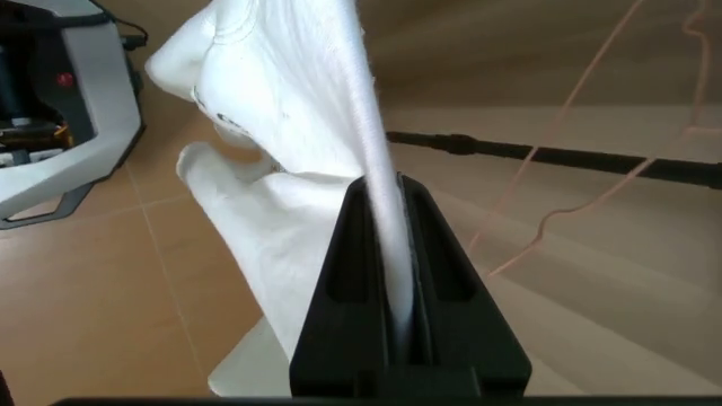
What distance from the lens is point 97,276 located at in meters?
1.052

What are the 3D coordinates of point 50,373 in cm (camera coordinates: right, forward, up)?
(-90.5, 105.4, -49.7)

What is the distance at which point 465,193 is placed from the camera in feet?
3.028

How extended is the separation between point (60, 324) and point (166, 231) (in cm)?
38.8

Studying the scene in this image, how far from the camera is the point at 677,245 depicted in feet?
1.640

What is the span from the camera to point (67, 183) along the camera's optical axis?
77.1 cm

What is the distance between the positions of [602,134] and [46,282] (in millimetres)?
1369

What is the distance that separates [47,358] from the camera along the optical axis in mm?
1043

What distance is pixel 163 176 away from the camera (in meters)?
1.067

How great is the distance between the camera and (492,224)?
0.854 metres

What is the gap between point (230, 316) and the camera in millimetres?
1245

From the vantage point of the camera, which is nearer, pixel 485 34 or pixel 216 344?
pixel 485 34

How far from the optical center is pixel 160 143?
1.047 meters

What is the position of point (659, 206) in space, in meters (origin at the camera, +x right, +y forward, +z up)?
(0.431, 0.513, -0.003)

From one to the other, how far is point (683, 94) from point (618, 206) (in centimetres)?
18.3

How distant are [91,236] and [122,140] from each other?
0.404 m

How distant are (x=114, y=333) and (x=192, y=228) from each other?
396 mm

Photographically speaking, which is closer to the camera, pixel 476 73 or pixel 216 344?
pixel 476 73

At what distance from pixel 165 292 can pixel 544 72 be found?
1183 millimetres

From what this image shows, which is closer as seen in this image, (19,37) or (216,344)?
(19,37)

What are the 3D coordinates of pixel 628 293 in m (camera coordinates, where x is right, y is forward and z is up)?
(0.441, 0.584, -0.145)
